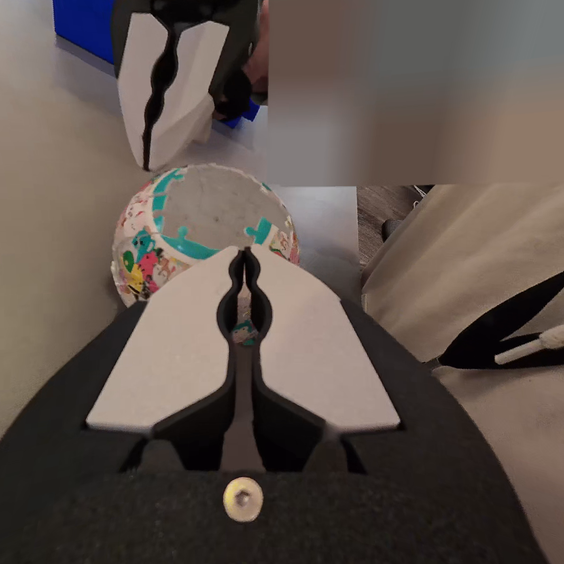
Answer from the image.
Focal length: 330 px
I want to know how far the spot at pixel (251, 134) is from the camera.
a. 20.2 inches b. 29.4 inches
a.
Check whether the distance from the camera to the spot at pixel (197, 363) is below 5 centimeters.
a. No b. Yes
a.
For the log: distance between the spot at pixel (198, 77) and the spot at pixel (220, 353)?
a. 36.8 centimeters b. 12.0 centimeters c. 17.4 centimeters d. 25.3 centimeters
c.
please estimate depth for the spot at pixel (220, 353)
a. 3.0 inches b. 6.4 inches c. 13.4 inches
a.
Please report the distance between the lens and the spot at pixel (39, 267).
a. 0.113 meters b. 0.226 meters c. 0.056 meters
b.
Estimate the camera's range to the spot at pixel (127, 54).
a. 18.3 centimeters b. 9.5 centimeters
a.
